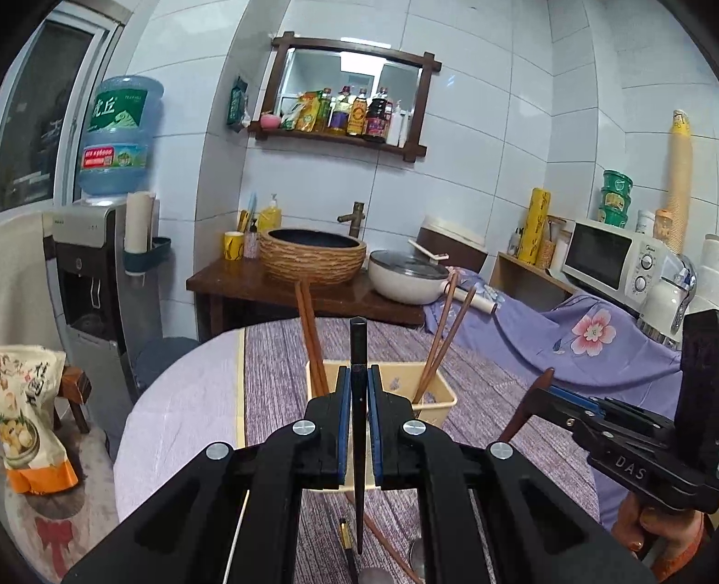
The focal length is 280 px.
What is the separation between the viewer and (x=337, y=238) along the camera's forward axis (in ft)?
3.754

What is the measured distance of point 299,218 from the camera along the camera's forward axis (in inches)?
47.28

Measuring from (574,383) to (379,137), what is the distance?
1.090 meters

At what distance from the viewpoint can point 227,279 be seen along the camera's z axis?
2.816ft

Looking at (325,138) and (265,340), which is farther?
(325,138)

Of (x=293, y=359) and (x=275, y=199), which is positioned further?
(x=275, y=199)

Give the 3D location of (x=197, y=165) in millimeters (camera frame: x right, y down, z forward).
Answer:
(-521, -412, 731)

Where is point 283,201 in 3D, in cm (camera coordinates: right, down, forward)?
(-33.6, -40.3, 117.0)

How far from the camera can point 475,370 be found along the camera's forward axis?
58.7cm

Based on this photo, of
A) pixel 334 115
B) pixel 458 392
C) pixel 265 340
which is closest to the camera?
pixel 458 392

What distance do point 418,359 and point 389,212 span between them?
0.798 metres

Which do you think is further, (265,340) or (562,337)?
(562,337)

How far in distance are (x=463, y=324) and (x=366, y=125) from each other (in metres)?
0.837

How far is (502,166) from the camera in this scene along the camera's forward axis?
1160 millimetres

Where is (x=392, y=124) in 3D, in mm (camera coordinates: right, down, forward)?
(137, -693, 1011)

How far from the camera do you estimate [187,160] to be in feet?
2.364

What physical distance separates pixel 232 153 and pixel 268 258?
494 mm

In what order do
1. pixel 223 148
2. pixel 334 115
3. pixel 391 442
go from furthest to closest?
pixel 334 115, pixel 223 148, pixel 391 442

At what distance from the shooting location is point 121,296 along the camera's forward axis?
624 mm

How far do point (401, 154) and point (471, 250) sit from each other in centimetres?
50.7

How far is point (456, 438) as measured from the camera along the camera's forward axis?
380 mm

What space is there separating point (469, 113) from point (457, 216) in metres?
0.524

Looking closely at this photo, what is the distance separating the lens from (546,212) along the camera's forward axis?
1.055 meters
